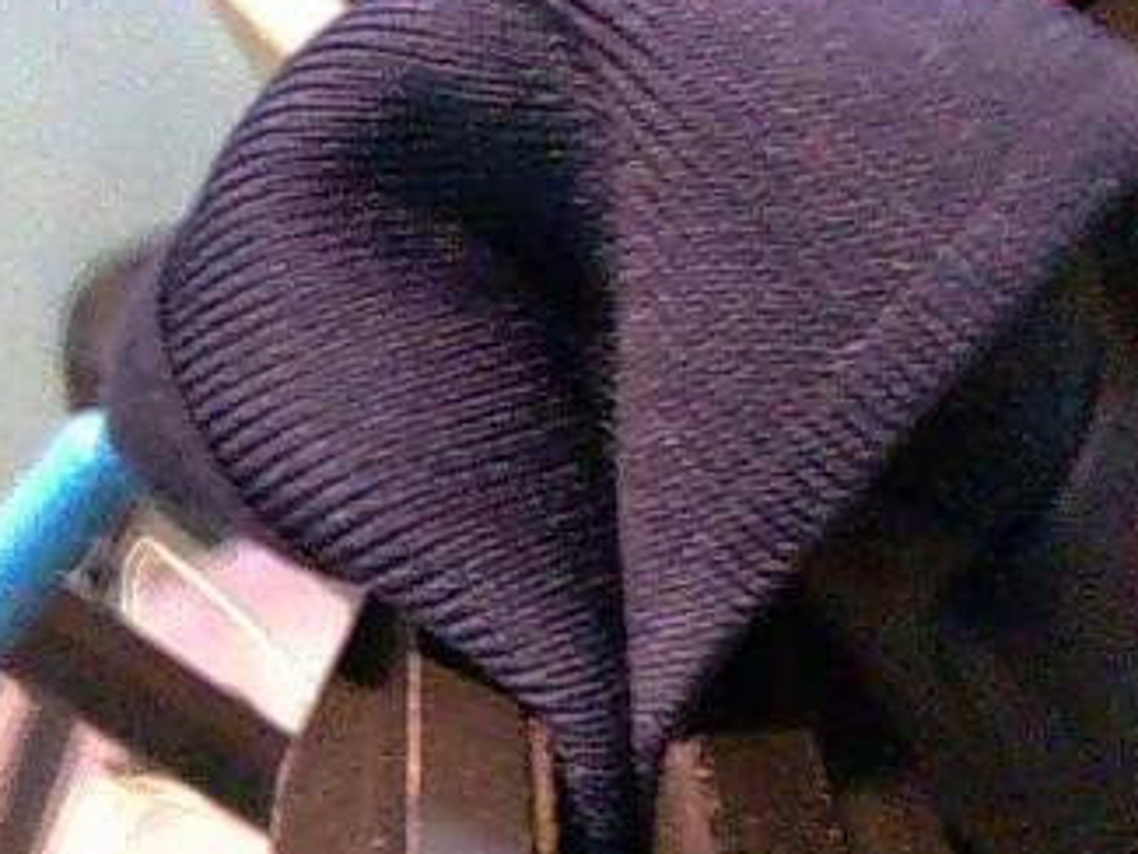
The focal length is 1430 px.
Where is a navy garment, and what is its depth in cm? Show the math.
Pixel: (579, 274)
Endpoints: (239, 131), (839, 511)
Apparent span = sqrt((839 - 239)**2 + (511 - 131)**2) = 710 px
Actual span ~ 3.8 cm
Depth = focal length * actual span / apparent span = 1430 * 3.8 / 710 = 7.7 cm
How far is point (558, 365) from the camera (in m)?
0.077
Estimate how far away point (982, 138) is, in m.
0.069
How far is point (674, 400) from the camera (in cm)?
7.2
